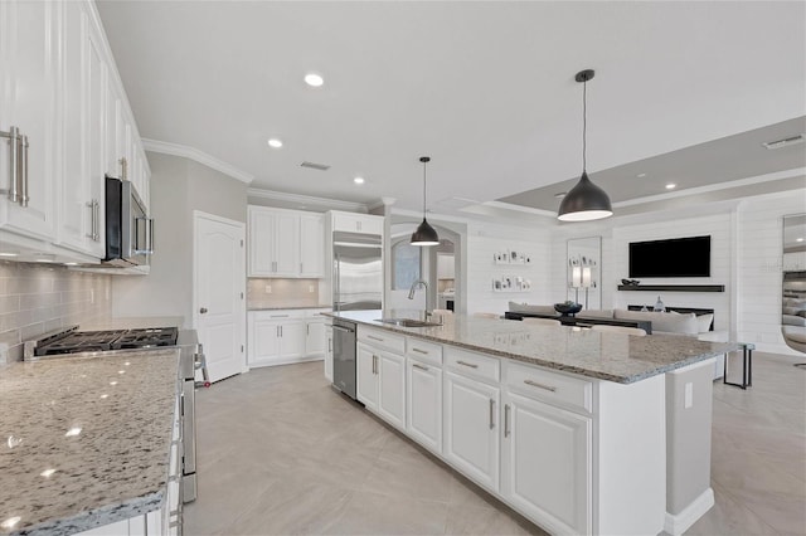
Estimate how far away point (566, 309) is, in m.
4.641
